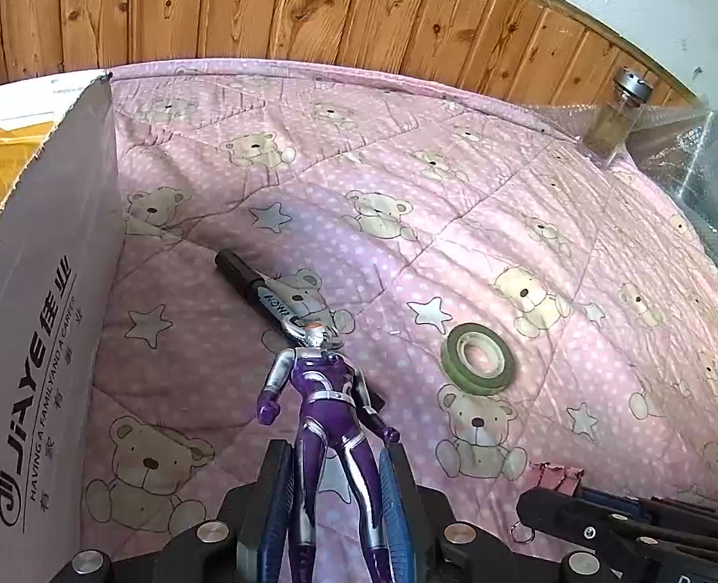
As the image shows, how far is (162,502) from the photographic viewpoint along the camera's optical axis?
153mm

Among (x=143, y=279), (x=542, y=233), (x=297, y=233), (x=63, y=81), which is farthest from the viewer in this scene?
(x=542, y=233)

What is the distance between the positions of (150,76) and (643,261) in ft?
2.126

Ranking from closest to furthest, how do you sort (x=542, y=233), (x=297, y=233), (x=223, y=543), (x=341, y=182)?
(x=223, y=543) → (x=297, y=233) → (x=341, y=182) → (x=542, y=233)

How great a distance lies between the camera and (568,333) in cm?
28.8

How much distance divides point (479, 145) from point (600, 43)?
35.4cm

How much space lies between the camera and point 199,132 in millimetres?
357

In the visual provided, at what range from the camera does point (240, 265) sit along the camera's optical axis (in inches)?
9.59

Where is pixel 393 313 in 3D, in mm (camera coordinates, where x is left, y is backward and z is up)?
(-22, -261, -13)

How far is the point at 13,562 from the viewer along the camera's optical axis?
69 mm

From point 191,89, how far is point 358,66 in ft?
0.749

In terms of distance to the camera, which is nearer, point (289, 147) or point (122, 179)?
point (122, 179)

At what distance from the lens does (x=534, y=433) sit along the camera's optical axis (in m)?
0.226

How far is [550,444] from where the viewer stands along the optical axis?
0.729 ft

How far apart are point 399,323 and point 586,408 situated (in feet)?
0.482

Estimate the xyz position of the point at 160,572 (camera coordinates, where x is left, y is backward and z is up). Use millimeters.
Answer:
(35, -55, -49)

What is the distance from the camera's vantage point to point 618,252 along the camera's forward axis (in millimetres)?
420

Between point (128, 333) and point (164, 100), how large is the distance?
1.028ft

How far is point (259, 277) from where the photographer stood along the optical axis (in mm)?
241

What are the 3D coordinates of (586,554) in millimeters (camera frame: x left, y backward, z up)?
(-47, -62, -50)

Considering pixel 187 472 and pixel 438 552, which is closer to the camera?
pixel 438 552

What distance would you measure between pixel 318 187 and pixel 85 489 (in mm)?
270

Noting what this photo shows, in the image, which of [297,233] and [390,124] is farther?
[390,124]
